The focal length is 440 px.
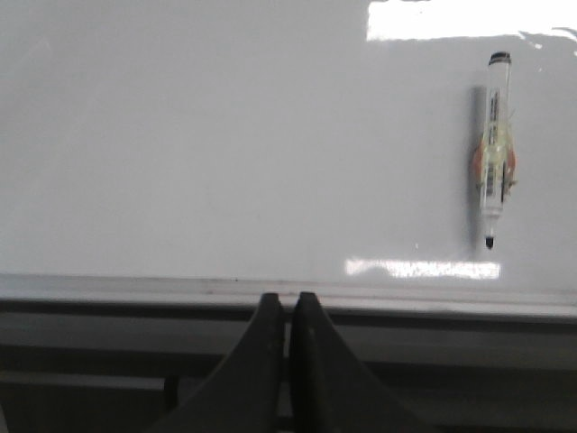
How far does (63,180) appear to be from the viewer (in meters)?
0.34

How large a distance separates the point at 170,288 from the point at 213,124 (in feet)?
0.42

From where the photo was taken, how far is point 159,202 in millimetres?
336

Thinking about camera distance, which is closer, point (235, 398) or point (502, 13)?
point (235, 398)

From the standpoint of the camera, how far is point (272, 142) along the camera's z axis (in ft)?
1.12

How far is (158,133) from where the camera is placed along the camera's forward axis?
0.35 metres

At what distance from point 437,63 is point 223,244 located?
216 mm

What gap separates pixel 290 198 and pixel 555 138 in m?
0.20

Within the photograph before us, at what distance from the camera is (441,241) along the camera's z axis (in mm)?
321

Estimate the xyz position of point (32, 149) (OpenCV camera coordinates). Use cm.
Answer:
(-20.0, -3.8, 34.9)

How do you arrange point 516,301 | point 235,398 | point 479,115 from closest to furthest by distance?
point 235,398 < point 516,301 < point 479,115

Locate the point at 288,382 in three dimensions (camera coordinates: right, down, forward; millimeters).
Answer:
(0, 44, 107)

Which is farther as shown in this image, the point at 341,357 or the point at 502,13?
the point at 502,13

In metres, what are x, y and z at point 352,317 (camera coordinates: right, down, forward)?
(0.045, 0.085, 0.315)

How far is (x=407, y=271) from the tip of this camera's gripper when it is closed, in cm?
21.9

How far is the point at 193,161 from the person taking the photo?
0.34 metres

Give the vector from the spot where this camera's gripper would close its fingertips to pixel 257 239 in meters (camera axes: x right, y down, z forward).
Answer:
(-0.023, -0.003, 0.210)

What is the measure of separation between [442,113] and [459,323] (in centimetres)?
15.4

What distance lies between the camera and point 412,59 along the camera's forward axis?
0.35 metres

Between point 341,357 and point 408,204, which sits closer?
point 341,357

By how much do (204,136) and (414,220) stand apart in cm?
17.1

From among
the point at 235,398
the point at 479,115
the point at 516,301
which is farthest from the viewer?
the point at 479,115

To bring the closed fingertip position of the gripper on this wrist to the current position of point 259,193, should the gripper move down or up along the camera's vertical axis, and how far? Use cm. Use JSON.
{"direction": "up", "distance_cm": 3.7}

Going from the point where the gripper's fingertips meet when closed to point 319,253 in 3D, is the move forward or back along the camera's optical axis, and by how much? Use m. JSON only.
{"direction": "forward", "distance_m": 0.206}

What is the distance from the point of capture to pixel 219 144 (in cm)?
34.3

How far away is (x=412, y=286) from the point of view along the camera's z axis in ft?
1.03

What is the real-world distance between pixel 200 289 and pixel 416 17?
0.878 ft
